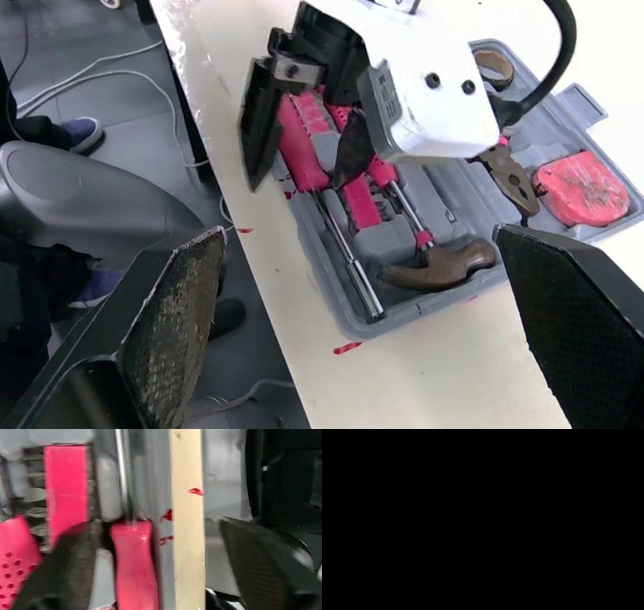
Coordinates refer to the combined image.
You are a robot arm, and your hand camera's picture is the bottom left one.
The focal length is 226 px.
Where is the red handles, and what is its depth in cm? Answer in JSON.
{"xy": [132, 588], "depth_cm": 10.9}
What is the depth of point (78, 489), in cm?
9.2
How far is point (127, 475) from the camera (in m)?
0.101
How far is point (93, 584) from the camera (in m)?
0.098
